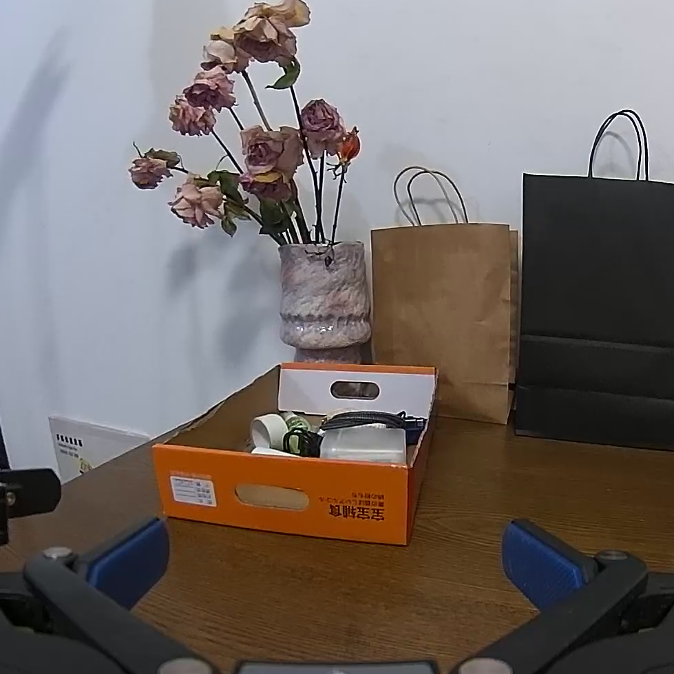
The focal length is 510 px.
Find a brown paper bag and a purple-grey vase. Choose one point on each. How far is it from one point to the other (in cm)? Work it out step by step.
Brown paper bag: pixel (445, 281), depth: about 67.8 cm
Purple-grey vase: pixel (326, 294), depth: about 69.7 cm
Difference in the image plane: about 16.3 cm
Depth difference = 69.7 - 67.8 = 1.9 cm
Straight-line distance = sqrt(difference in the image plane^2 + depth difference^2) = sqrt(16.3^2 + 1.9^2) = 16.4 cm
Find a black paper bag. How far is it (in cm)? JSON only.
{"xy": [620, 259], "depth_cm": 53.0}
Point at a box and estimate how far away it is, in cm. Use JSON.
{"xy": [207, 474], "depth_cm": 42.0}
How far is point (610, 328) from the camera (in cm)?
55.3
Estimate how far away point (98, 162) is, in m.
0.977
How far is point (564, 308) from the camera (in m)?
0.572
